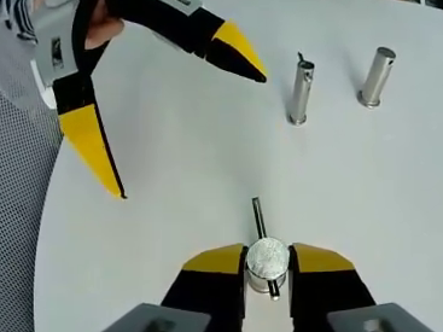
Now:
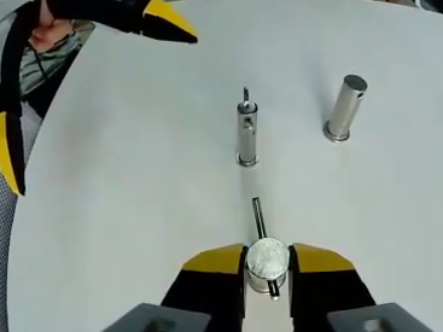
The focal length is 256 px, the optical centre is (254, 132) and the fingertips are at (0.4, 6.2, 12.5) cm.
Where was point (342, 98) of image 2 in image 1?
[375, 67]
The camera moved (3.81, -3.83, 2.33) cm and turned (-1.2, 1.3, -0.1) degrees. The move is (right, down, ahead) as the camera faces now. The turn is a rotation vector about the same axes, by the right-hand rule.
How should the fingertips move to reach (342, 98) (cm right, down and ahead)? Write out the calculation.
Same point in image 1: (375, 67)
Lens distortion: too large to triangulate
Depth by eye ~ 19.7 cm
Right of the camera ~ 7.1 cm
Down from the camera ~ -2.8 cm
Offset = (right, down, depth) - fingertips = (7.1, -2.8, 19.7) - (0.4, 6.2, 12.5) = (6.7, -9.0, 7.2) cm
Is that point where the fingertips would close? no
